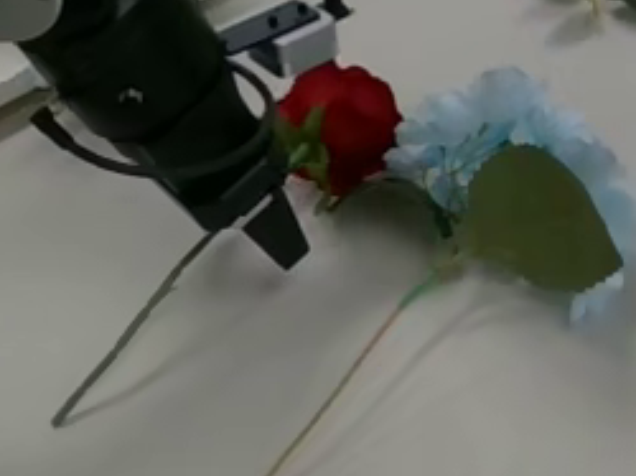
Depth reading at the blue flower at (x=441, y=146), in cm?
59.9 cm
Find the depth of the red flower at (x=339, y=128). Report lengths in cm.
63.7 cm
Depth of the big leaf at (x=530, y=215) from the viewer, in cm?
53.0 cm
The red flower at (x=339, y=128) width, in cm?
7.4 cm
